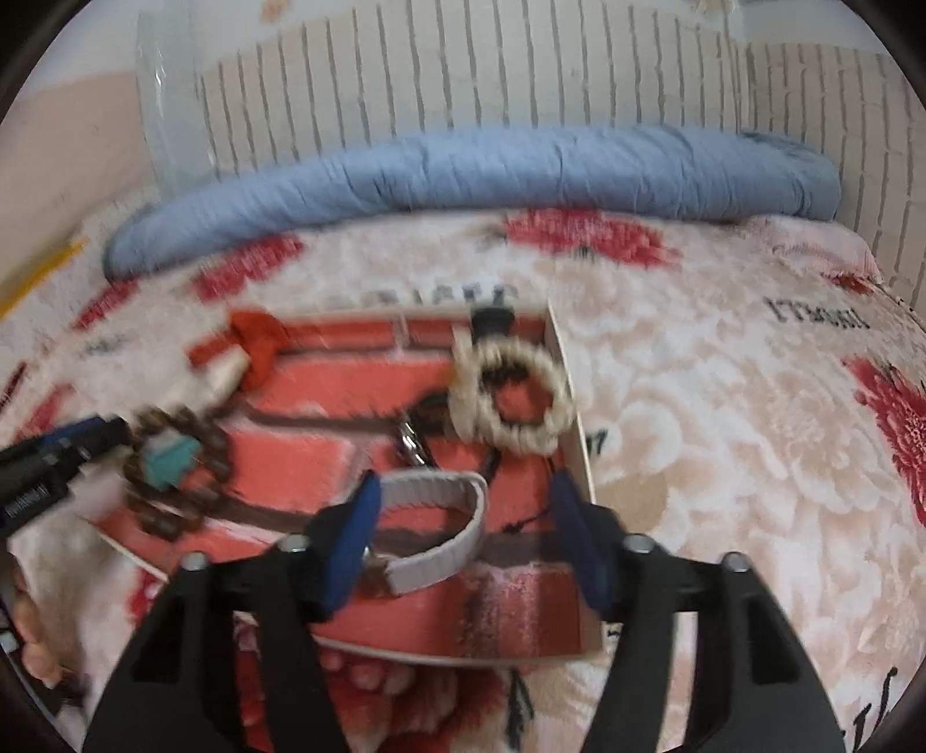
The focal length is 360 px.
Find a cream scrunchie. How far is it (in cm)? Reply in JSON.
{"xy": [474, 414], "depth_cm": 18.5}
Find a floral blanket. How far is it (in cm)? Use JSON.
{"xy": [747, 369], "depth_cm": 22.7}
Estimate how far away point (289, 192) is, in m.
0.57
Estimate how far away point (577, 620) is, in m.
0.12
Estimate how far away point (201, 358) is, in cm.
24.1
